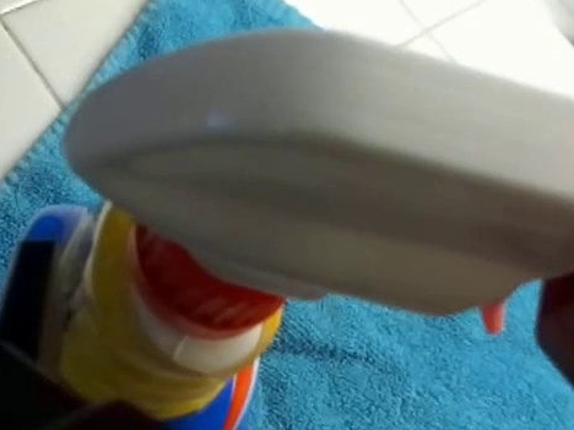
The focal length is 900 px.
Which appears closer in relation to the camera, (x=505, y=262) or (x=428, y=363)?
(x=505, y=262)

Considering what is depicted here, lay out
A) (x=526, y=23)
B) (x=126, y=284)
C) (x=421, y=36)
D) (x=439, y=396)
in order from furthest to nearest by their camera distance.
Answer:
(x=526, y=23) > (x=421, y=36) > (x=439, y=396) > (x=126, y=284)

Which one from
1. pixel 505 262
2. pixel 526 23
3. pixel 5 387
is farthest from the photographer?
pixel 526 23

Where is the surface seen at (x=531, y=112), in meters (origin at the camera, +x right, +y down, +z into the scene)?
(0.033, -0.014, 0.130)

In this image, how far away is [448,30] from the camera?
1.815 ft

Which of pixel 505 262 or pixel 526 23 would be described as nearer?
pixel 505 262

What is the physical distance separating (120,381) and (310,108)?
9.5 cm

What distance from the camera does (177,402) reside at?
190 mm

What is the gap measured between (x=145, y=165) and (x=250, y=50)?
0.022 metres

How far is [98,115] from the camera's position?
13.0cm

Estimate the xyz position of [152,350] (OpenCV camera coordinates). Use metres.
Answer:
(-0.026, 0.026, 0.174)

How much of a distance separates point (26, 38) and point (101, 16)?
0.144ft

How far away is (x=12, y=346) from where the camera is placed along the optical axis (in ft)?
0.393

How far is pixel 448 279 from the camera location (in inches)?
5.26

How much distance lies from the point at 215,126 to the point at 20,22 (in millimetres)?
338

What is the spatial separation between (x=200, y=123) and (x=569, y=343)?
0.261 feet

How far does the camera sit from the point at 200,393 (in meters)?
0.189

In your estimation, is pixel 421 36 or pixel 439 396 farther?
pixel 421 36

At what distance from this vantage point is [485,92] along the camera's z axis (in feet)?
0.414

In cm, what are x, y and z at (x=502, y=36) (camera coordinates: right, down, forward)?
(12.8, -11.0, 57.2)

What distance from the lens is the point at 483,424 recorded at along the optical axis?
17.45 inches

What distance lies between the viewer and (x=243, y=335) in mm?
170

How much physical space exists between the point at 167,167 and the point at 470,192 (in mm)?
40
